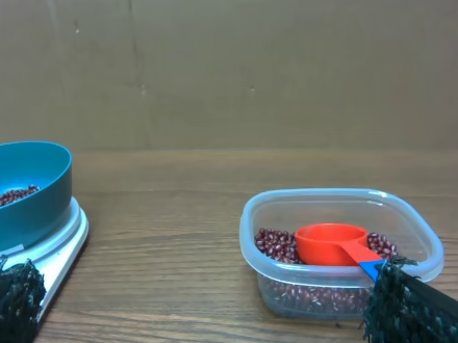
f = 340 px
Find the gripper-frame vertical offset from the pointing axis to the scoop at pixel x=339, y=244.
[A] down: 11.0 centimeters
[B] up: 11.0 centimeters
A
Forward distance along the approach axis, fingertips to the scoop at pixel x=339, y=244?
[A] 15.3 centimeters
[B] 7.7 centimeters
A
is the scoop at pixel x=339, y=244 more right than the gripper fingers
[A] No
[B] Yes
B
